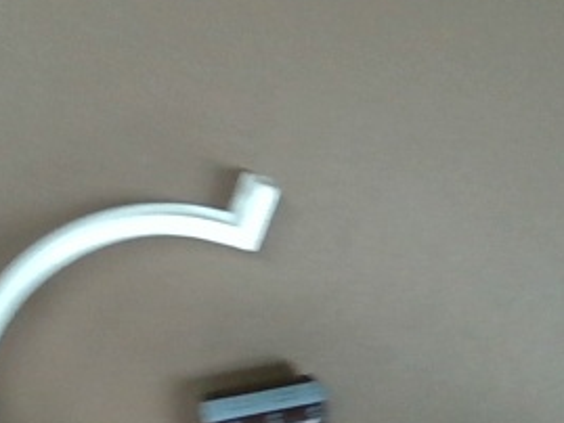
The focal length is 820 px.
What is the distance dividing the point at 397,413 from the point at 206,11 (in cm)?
18.3

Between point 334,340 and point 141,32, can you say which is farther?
point 334,340

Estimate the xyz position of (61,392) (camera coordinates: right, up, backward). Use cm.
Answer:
(-8.7, -7.2, -31.0)

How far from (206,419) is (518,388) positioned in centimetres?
14.4

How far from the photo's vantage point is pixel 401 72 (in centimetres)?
33.2

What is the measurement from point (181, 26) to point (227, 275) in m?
0.097

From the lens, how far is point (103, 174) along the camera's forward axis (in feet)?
1.005

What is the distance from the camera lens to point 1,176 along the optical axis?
297mm

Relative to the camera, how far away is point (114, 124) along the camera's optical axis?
1.002ft

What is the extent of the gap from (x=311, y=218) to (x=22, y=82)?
123mm

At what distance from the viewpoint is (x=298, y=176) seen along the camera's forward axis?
326 millimetres

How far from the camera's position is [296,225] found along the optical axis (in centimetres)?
32.7

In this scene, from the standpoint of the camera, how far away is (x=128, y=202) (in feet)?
1.015

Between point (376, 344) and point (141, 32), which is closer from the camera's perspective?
point (141, 32)

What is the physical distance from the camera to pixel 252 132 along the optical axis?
0.319 metres

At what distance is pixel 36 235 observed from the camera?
30.2 centimetres

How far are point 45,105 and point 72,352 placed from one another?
0.313 feet

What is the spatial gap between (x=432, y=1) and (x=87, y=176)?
0.496 feet

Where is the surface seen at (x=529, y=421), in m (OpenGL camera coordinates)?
(0.108, -0.093, -0.364)

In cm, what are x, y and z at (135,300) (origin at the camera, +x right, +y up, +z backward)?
(-5.8, -3.5, -31.4)
